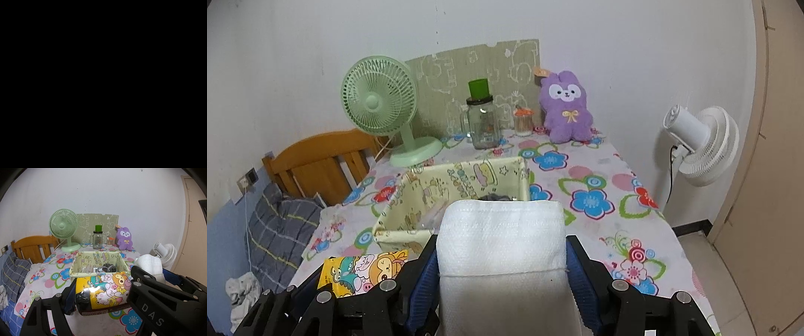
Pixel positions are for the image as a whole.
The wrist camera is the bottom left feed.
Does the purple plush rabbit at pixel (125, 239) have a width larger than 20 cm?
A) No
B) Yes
A)
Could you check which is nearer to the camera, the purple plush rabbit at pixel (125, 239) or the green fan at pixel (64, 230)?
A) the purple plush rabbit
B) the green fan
B)
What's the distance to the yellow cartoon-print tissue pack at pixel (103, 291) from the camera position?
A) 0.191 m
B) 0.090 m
B)
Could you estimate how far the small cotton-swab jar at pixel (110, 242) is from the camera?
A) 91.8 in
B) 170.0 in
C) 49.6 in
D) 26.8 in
D)
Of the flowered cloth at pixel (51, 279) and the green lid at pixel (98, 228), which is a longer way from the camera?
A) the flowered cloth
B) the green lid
B)
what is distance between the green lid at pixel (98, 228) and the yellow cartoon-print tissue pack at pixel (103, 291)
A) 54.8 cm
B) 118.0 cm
A)
